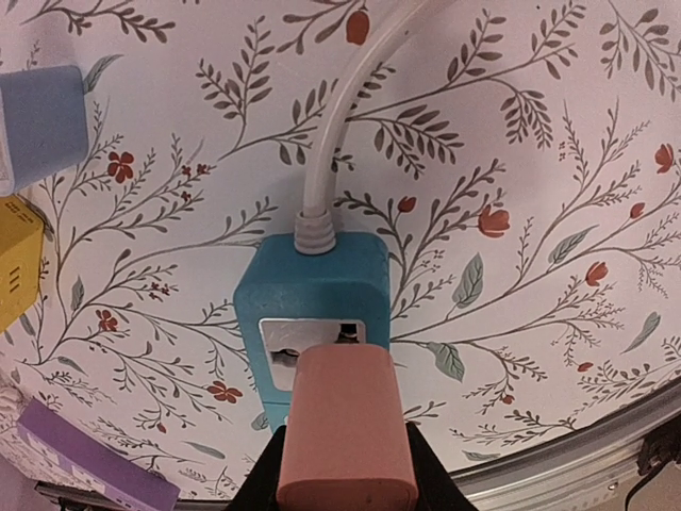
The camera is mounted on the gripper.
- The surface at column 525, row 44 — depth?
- 3.6 inches
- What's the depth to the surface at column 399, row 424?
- 2.8 inches
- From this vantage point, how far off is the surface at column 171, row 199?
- 5.0 inches
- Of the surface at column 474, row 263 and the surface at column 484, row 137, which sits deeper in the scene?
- The surface at column 474, row 263
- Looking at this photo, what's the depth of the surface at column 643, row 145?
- 4.0 inches
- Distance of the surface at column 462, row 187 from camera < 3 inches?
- No
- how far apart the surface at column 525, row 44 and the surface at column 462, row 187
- 2.1 inches
